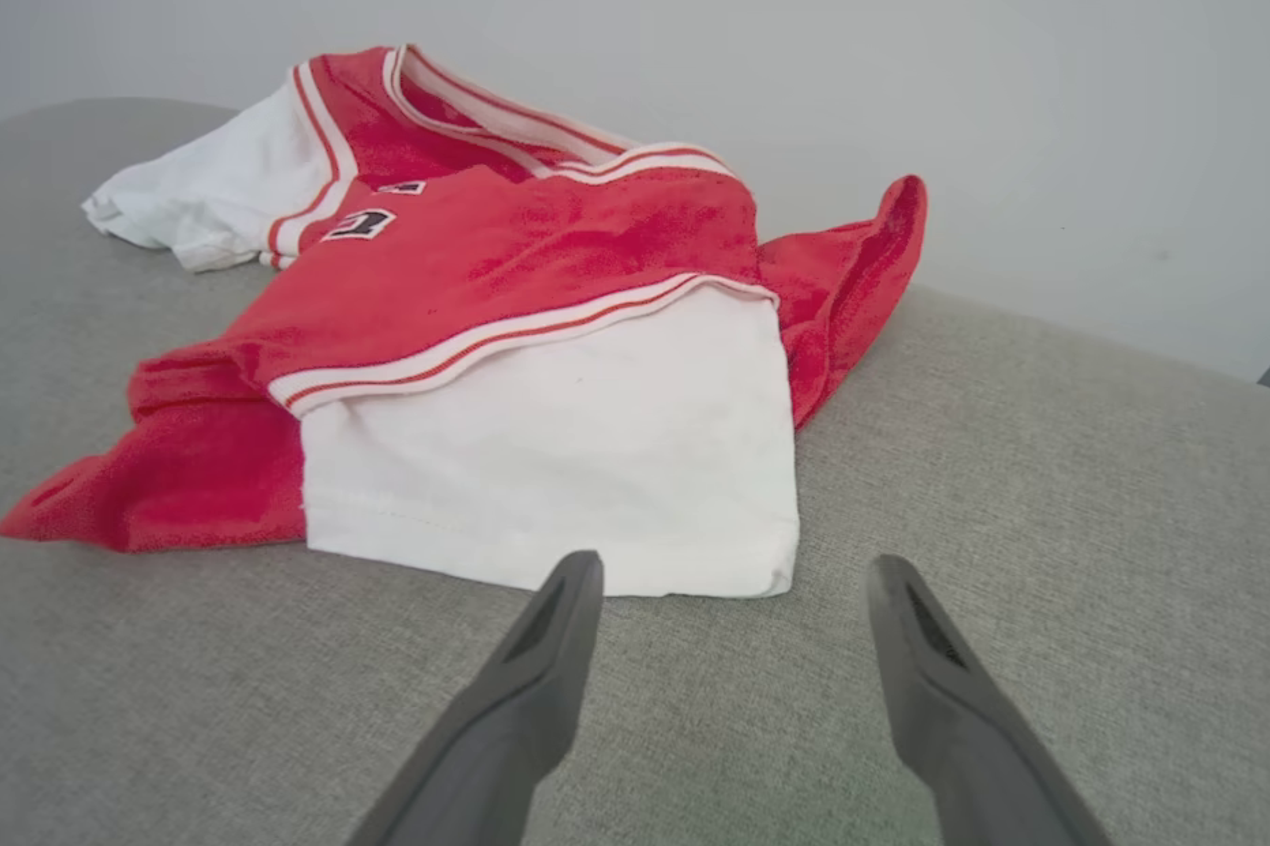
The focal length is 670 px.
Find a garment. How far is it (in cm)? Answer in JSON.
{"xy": [537, 358], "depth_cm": 21.4}
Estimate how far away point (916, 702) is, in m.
0.08
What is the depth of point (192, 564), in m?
0.20
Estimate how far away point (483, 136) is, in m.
0.32
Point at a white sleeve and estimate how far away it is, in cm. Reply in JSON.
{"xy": [198, 202], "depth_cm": 28.1}
